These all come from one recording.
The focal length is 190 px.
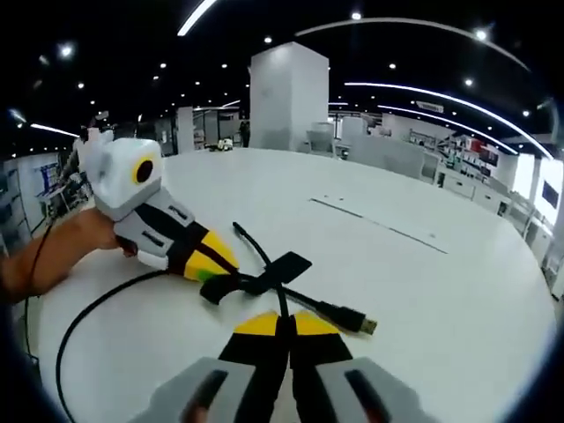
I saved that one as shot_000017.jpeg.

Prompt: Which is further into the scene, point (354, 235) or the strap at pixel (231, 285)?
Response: point (354, 235)

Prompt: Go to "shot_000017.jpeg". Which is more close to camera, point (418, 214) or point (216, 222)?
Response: point (216, 222)

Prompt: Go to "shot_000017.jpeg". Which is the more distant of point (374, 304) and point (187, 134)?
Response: point (187, 134)

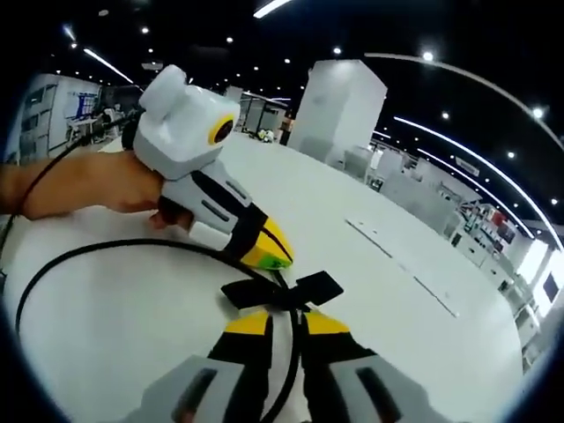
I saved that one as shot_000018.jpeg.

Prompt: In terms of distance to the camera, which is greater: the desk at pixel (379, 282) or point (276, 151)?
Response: point (276, 151)

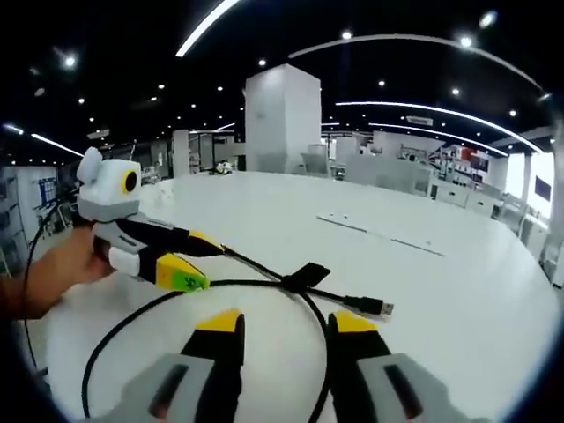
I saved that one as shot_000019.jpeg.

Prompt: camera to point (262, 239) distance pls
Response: 33 centimetres

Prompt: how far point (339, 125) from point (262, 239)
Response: 624 centimetres

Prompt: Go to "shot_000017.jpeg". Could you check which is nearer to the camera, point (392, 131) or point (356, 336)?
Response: point (356, 336)

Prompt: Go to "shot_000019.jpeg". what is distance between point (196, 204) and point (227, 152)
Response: 601 centimetres

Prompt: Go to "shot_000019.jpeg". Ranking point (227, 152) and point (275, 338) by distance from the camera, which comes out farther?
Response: point (227, 152)

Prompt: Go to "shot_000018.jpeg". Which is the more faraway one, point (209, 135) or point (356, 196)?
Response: point (356, 196)

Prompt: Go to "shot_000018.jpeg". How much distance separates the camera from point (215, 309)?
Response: 12 centimetres

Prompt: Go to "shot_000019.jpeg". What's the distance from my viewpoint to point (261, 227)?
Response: 38 centimetres

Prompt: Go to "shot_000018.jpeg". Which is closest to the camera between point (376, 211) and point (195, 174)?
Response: point (195, 174)

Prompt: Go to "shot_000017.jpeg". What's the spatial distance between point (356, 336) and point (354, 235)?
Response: 16 centimetres

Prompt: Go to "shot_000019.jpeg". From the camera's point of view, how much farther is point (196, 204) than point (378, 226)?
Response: 18 centimetres

